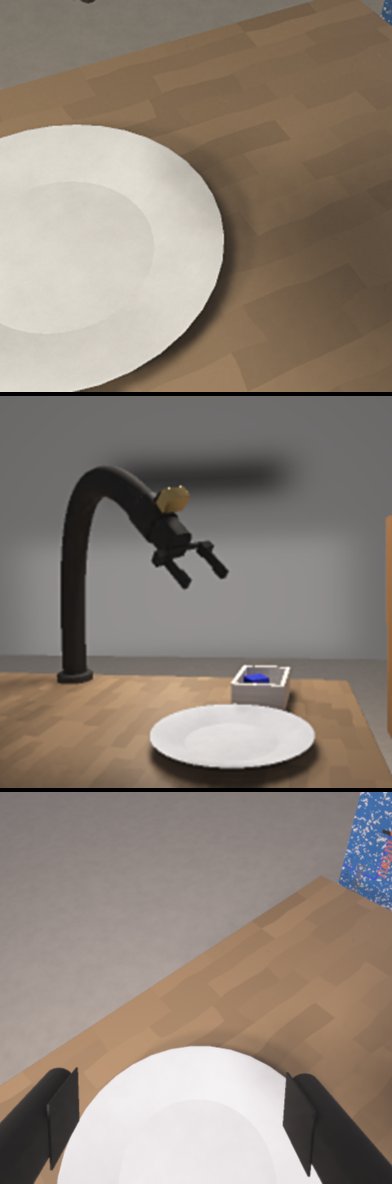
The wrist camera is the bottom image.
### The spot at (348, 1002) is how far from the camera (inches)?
About 17.5 inches.

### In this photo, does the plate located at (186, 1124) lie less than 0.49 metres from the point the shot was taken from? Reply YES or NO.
YES

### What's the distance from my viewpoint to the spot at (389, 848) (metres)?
Roughly 0.561 metres from the viewpoint.

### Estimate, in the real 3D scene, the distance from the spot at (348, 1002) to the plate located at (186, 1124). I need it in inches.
About 9.5 inches.

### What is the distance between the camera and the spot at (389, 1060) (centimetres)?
The depth is 39.5 centimetres.

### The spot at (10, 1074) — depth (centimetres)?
Close to 139.8 centimetres.

